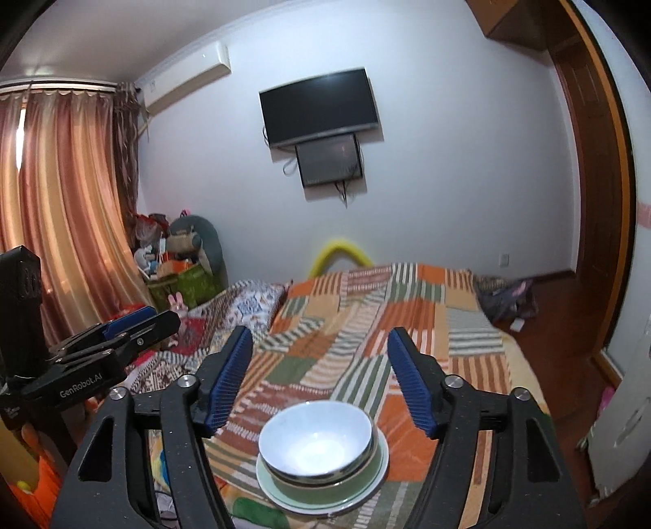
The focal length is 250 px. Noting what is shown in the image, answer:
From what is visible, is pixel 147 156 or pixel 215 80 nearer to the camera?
pixel 215 80

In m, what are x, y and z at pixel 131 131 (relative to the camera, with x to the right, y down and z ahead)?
(-1.694, -1.254, 1.533)

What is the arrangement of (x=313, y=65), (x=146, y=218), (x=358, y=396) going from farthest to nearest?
(x=146, y=218)
(x=313, y=65)
(x=358, y=396)

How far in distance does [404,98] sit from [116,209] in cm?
228.7

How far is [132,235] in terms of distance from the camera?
1.689 m

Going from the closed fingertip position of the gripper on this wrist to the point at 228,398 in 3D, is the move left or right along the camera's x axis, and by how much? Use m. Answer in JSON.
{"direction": "left", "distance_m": 0.037}

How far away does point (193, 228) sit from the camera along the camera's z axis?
1.729m

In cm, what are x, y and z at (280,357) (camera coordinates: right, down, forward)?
(-10.0, 22.6, 62.6)

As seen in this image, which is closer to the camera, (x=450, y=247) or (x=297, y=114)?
(x=297, y=114)

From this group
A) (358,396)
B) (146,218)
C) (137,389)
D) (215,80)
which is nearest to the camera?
(358,396)

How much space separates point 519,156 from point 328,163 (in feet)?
4.655

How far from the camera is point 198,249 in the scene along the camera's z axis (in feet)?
5.658

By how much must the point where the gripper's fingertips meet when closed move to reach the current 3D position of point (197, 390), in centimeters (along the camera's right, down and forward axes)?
(-4.5, 0.7, -5.3)

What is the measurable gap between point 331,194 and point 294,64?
1.016 meters

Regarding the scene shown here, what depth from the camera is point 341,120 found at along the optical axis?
53.36 inches

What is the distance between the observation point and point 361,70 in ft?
3.980

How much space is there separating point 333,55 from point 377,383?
1874mm

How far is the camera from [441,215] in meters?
1.528

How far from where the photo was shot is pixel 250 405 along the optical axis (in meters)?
0.464

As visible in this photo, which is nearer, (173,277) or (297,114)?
(297,114)

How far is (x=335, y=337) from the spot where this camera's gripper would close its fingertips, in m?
0.547

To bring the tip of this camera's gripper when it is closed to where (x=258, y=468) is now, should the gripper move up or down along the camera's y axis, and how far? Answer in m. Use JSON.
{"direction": "down", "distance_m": 0.254}

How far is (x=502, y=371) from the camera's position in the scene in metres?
0.355

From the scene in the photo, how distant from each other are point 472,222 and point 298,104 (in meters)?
1.407

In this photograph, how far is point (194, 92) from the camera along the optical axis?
147.1 cm

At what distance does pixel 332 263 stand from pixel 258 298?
0.845 metres

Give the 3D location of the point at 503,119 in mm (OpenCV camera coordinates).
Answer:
(1313, -1078, 1179)
